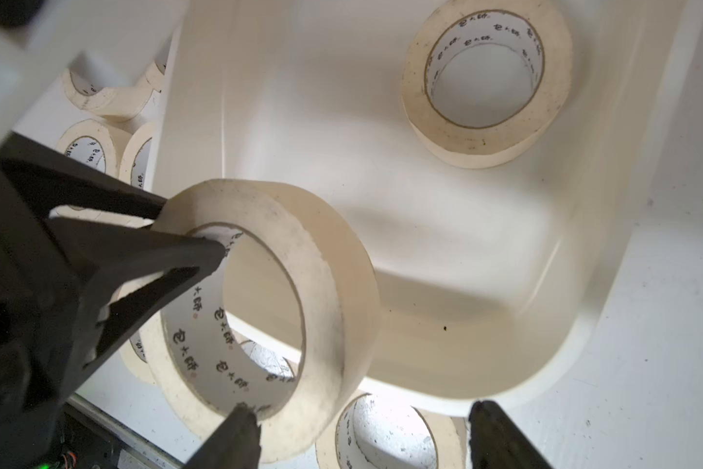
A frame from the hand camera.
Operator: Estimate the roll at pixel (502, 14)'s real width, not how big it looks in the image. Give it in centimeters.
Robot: 11.7
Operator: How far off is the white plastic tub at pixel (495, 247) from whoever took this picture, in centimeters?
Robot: 25.8
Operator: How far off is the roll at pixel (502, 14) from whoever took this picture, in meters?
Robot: 0.235
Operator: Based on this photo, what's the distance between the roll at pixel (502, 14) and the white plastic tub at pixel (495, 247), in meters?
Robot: 0.159
